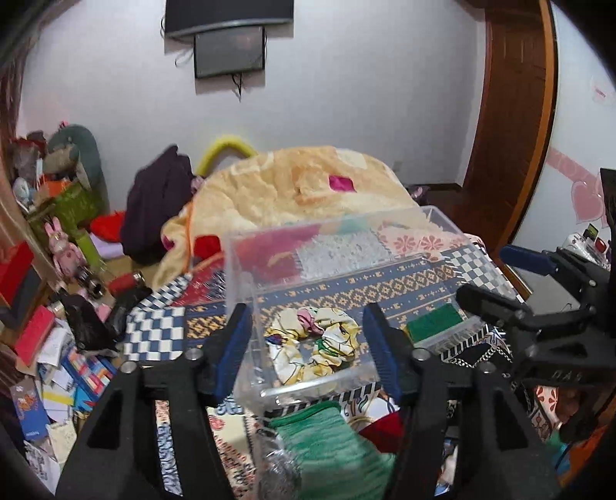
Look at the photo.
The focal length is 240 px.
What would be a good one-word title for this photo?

Clutter

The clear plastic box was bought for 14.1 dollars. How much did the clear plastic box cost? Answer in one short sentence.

The clear plastic box cost 14.1 dollars.

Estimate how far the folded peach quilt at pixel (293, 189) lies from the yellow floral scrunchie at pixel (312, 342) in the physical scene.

Taking depth into account, the yellow floral scrunchie at pixel (312, 342) and the folded peach quilt at pixel (293, 189) are 56.4 cm apart.

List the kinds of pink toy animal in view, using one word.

Rabbit

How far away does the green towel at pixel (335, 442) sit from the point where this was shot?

The green towel at pixel (335, 442) has a depth from the camera of 11.8 cm.

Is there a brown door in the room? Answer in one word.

Yes

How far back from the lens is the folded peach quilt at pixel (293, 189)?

Looking through the camera, the folded peach quilt at pixel (293, 189) is about 70.1 cm away.

